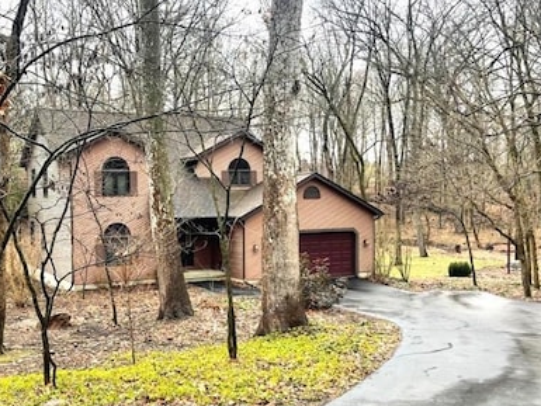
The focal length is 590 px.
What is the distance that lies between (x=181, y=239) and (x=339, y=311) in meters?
9.98

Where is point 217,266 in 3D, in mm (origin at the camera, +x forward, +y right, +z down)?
(24557, -2241, 2636)

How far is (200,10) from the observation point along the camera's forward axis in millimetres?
11048

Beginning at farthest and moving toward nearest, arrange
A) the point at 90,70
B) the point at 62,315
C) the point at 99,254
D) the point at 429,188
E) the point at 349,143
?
the point at 349,143 > the point at 429,188 > the point at 99,254 > the point at 62,315 > the point at 90,70

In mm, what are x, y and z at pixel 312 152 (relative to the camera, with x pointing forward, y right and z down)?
(43043, 2931, -3594)

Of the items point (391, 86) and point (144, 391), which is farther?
point (391, 86)

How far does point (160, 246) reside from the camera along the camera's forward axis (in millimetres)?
14334

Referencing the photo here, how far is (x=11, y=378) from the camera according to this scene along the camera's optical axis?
328 inches

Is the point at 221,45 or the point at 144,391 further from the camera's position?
the point at 221,45

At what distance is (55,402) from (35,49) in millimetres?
3871

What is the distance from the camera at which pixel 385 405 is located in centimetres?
684

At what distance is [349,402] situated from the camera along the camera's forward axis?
6929mm

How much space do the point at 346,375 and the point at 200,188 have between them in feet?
54.3

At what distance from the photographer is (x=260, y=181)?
982 inches

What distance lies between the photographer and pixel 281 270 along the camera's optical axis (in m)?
10.8

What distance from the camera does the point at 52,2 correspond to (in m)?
13.7

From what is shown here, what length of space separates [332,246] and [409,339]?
12.8 m

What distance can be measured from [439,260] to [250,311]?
18.1m

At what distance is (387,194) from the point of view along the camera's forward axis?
3563 centimetres

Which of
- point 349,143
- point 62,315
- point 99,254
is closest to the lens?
point 62,315

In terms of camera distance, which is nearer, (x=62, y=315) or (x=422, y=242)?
(x=62, y=315)

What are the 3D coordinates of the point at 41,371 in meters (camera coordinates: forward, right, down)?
(9.20, -3.70, 2.73)

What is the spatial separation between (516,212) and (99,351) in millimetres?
14016
